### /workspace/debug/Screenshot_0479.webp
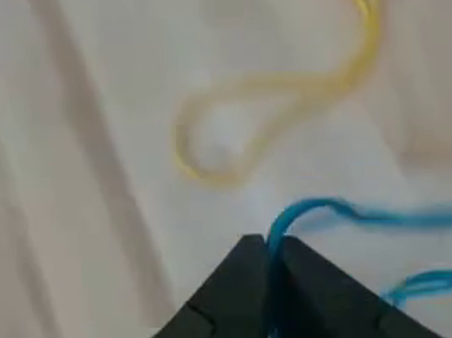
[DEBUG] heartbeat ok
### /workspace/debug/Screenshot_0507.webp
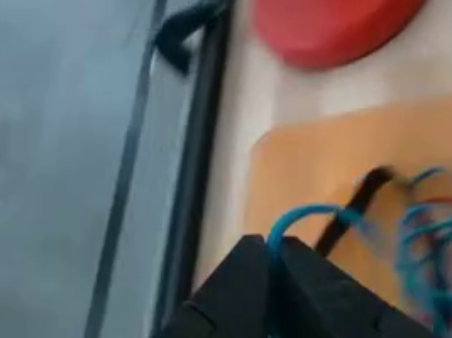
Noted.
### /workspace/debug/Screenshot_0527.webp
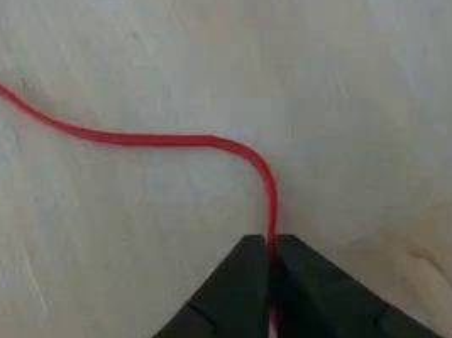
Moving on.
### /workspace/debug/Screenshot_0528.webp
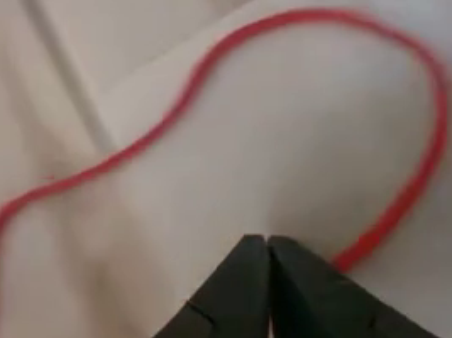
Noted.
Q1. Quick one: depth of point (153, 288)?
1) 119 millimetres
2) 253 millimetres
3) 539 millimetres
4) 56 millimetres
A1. 1

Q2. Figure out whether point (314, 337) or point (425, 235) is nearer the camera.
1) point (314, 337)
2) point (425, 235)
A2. 1

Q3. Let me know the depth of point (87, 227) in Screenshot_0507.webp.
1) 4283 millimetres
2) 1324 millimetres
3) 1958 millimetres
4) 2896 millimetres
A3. 3

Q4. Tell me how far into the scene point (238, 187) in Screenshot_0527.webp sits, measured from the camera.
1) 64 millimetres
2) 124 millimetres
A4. 2

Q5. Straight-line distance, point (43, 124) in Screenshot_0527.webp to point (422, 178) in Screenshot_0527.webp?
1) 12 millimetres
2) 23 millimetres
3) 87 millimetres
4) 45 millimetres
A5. 3

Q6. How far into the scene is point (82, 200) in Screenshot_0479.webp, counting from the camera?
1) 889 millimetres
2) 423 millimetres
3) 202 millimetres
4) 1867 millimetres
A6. 3

